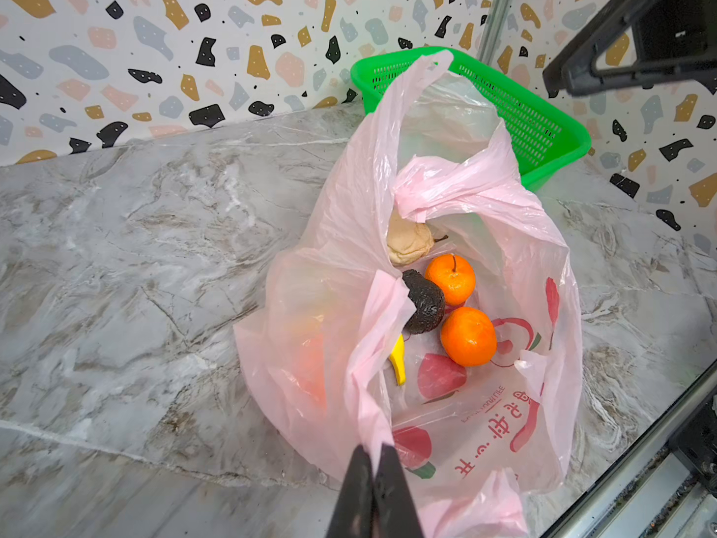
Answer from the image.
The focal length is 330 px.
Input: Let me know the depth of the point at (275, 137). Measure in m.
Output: It's roughly 0.614 m from the lens.
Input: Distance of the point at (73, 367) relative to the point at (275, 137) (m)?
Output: Around 0.430 m, point to point.
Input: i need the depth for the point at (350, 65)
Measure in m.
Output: The point at (350, 65) sits about 0.702 m away.
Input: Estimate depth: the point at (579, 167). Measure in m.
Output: Roughly 0.628 m from the viewpoint.
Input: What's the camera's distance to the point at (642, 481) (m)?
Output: 0.309 m or so.
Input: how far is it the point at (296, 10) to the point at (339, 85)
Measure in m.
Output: My estimate is 0.152 m.
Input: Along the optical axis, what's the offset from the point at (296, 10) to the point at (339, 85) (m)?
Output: The point at (339, 85) is 0.125 m farther back.
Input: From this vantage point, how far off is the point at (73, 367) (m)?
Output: Around 0.352 m.
